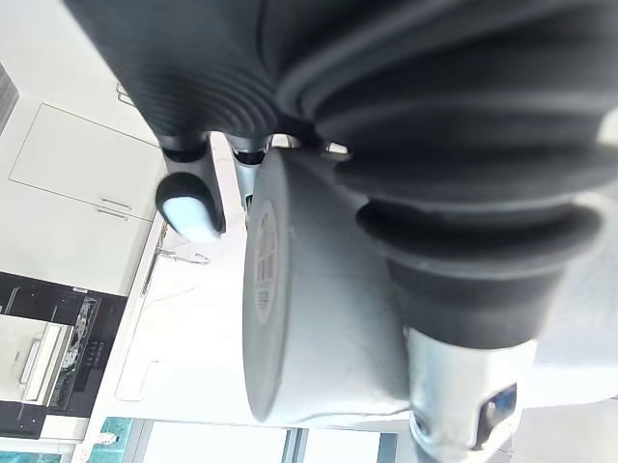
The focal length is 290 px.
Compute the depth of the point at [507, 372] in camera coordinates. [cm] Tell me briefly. The z-distance from the camera to the point at [507, 372] is 6.6 centimeters.
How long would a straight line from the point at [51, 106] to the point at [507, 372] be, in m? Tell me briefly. The point at [51, 106] and the point at [507, 372] sit about 1.974 meters from each other.
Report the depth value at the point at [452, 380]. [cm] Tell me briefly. The point at [452, 380] lies at roughly 6.7 centimeters from the camera.
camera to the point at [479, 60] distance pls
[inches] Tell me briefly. The point at [479, 60] lies at roughly 1.5 inches from the camera.
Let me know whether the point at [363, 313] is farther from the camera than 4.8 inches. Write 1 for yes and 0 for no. 0
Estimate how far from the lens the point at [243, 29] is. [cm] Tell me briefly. The camera is separated from the point at [243, 29] by 5.5 centimeters.
